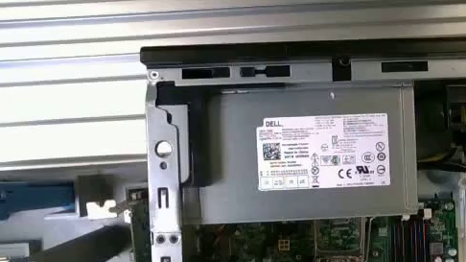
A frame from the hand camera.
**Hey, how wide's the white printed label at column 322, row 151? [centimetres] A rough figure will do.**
4 cm.

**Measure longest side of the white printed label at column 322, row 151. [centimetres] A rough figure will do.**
8 cm.

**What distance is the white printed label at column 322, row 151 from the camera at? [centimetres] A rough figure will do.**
22 cm.

